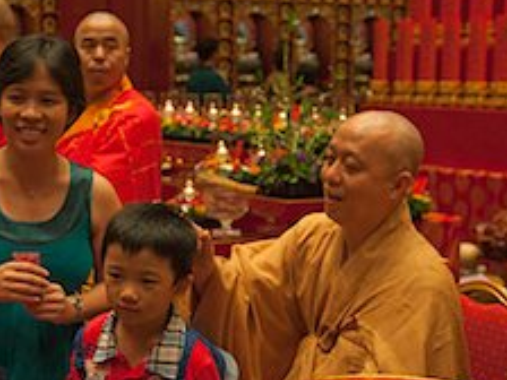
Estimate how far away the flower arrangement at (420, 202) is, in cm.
434.8
